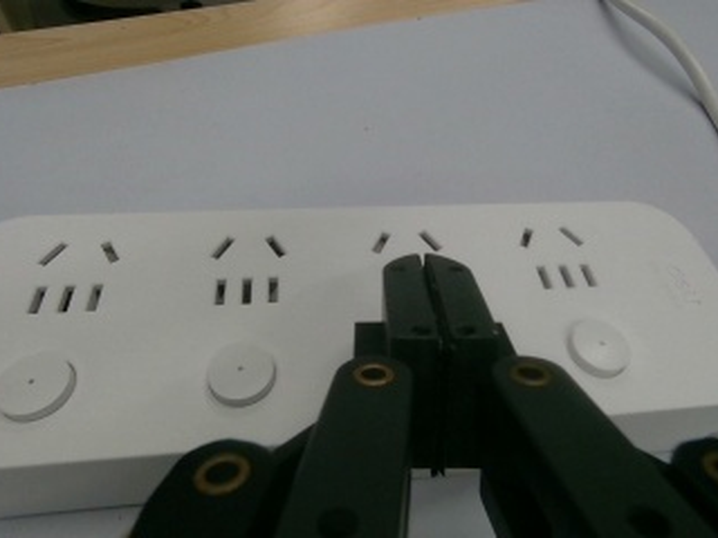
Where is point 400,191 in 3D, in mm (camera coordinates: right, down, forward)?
(16, -30, 191)

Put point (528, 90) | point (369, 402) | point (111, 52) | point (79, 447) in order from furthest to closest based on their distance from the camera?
point (111, 52)
point (528, 90)
point (79, 447)
point (369, 402)

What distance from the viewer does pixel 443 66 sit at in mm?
250

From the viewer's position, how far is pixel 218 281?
0.123 m

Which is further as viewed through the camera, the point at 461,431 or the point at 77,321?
the point at 77,321

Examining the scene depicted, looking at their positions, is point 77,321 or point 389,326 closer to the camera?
point 389,326

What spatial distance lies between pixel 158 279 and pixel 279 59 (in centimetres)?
16.5

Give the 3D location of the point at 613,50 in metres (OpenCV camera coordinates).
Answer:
(0.144, -0.124, 0.270)

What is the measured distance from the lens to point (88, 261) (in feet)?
0.406

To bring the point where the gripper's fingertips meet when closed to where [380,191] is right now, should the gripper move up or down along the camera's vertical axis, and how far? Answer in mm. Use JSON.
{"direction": "up", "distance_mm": 38}

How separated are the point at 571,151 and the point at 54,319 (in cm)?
20.2

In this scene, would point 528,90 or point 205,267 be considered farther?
point 528,90

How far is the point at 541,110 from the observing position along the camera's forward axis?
9.06 inches

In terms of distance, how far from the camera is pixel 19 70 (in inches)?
10.29

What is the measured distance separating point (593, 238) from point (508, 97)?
12.4 centimetres

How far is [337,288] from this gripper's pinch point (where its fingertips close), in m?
0.021

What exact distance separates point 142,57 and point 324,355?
24.4 cm

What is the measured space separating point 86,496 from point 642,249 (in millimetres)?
154

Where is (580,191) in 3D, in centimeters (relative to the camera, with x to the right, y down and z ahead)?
(9.0, -3.2, 19.6)

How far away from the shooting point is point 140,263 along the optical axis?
0.124m

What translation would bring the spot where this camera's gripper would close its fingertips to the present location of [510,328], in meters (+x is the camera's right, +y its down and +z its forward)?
(0.024, 0.007, 0.005)

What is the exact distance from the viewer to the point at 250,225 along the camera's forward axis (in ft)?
0.440

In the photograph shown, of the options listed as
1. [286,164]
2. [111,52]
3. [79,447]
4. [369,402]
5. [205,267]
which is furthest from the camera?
[111,52]

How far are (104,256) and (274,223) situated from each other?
44 millimetres

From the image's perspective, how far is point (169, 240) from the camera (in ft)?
0.424

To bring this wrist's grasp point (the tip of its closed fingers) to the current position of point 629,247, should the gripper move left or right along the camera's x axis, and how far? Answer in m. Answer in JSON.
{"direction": "right", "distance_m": 0.064}

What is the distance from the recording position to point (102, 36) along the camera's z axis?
0.287 meters
